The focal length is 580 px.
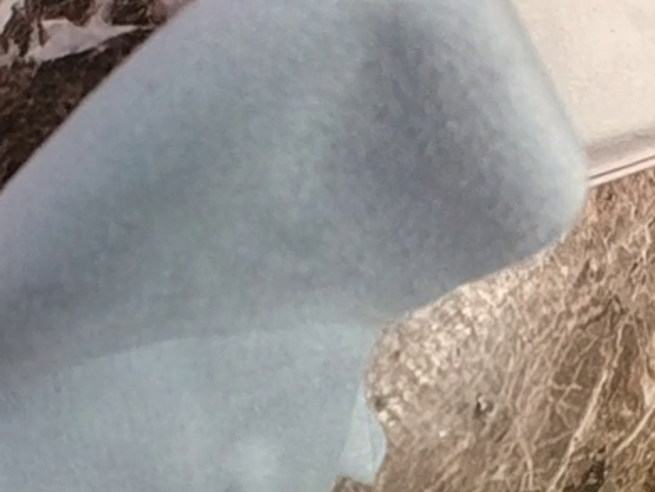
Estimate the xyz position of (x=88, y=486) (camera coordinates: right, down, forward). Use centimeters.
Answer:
(-3.8, 3.9, 8.2)

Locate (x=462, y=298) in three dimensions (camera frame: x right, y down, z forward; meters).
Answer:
(0.026, 0.010, 0.110)

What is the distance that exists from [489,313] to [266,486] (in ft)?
0.179

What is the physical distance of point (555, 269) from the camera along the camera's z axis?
118 mm

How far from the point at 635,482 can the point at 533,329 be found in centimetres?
5.3

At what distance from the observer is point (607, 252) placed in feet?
0.404

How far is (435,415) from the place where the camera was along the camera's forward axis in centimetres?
10.7

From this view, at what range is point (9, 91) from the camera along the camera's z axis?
0.090 metres

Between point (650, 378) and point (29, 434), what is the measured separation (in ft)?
0.442

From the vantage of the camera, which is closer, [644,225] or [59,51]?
[59,51]

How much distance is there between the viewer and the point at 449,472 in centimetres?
10.7

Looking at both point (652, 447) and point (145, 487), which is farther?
point (652, 447)

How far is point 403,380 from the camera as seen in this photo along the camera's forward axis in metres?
0.106

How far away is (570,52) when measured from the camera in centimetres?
12.4

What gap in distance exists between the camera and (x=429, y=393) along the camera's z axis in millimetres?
107

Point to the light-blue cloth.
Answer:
(210,293)

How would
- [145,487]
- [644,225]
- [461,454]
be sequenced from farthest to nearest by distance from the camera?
1. [644,225]
2. [461,454]
3. [145,487]

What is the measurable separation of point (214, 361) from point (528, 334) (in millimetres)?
65
